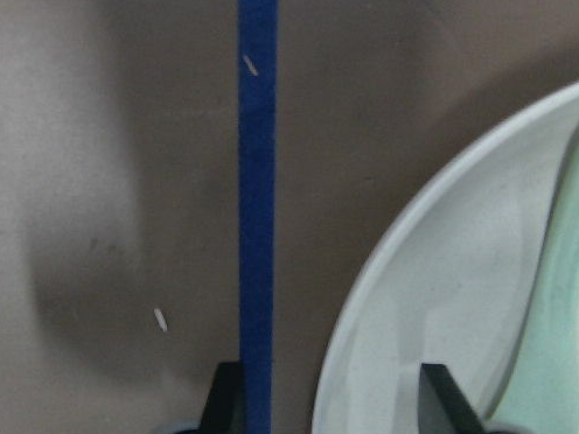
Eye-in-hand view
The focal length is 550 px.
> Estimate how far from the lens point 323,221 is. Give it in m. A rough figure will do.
Its depth is about 0.16 m.
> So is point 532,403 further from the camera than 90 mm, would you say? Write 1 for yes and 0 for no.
1
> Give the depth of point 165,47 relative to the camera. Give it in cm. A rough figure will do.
Approximately 14 cm.
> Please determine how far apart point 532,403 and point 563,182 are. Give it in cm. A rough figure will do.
Best guess: 8 cm.
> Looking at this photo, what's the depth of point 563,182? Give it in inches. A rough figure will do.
Roughly 7 in.
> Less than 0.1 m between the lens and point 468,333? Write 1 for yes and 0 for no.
0
